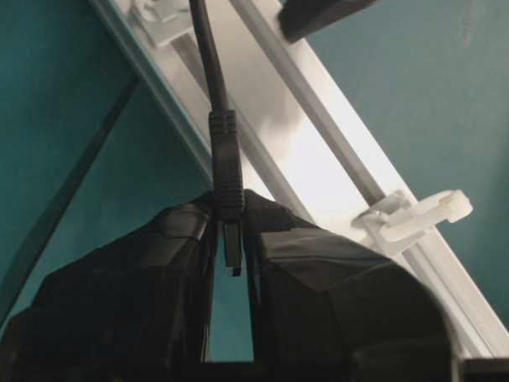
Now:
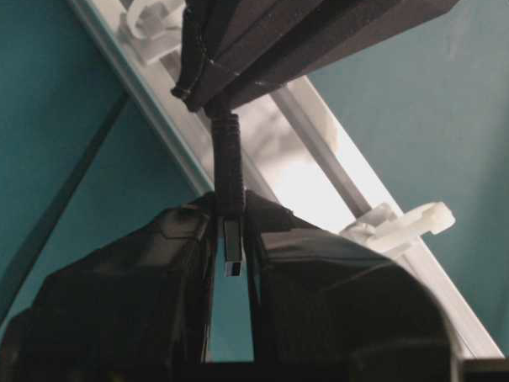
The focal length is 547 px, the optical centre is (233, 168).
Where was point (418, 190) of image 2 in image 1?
[432, 177]
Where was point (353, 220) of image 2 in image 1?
[367, 207]
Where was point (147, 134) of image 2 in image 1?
[157, 119]
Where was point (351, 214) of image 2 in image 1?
[364, 202]
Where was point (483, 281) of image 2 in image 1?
[497, 269]
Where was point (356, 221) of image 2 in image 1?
[369, 209]
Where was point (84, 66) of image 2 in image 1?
[93, 50]
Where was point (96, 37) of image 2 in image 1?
[105, 21]
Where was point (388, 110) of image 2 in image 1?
[402, 96]
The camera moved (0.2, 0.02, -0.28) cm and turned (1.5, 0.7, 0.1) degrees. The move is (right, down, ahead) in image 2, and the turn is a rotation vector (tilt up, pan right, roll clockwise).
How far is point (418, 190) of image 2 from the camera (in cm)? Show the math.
Same point in image 1: (432, 177)
Lens distortion: small
Corrected for the turn = (432, 177) rotated by (-1.5, -0.7, -0.1) degrees = (425, 191)
Parallax in x = 425 - 418 = 7 px, too small to triangulate
Estimated depth ≈ 23.4 cm
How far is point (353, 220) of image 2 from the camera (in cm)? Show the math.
Same point in image 1: (367, 207)
Lens distortion: small
Corrected for the turn = (367, 207) rotated by (-1.5, -0.7, -0.1) degrees = (360, 221)
Parallax in x = 360 - 353 = 7 px, too small to triangulate
Estimated depth ≈ 19.6 cm
